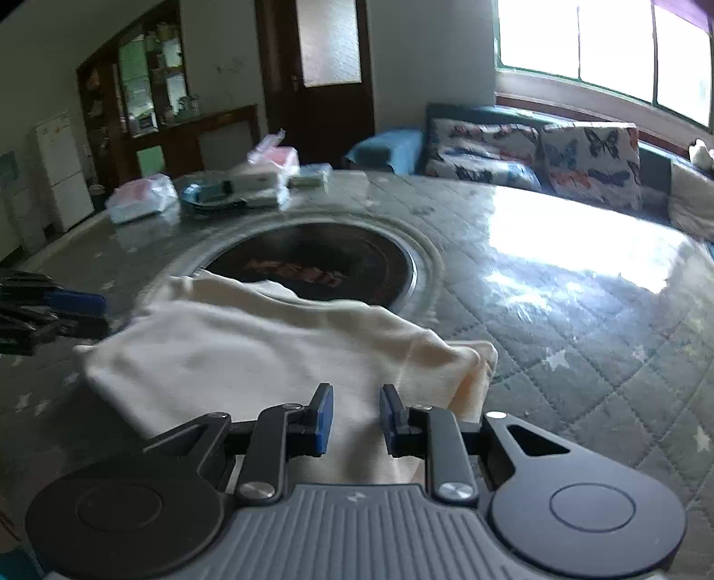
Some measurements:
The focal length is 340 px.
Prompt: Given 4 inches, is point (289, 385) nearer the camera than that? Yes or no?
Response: No

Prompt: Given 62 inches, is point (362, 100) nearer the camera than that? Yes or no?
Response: No

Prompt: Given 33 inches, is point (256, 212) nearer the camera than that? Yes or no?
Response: Yes

